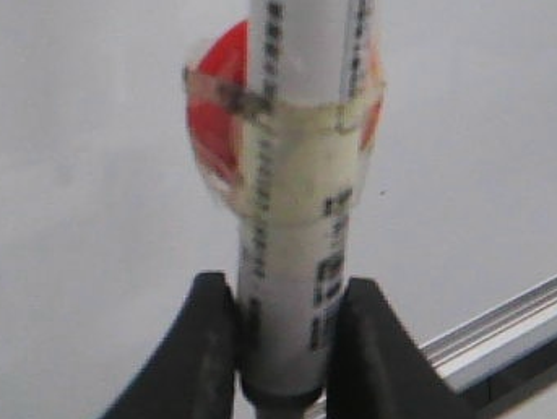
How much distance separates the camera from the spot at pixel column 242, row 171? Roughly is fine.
It's about 0.09 m away.

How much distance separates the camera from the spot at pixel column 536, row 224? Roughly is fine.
It's about 0.25 m away.

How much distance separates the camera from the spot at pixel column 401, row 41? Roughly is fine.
It's about 0.19 m away.

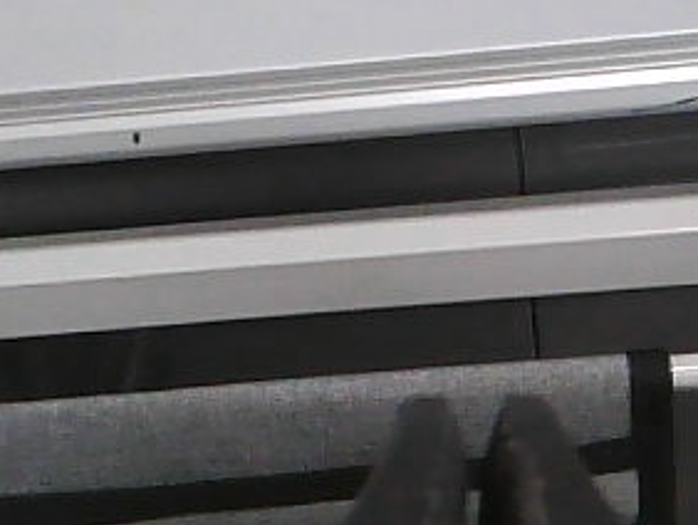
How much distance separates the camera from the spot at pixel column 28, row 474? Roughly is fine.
It's about 0.38 m away.

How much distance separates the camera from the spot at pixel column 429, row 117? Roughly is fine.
It's about 0.29 m away.

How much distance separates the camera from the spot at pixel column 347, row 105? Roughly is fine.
It's about 0.29 m away.

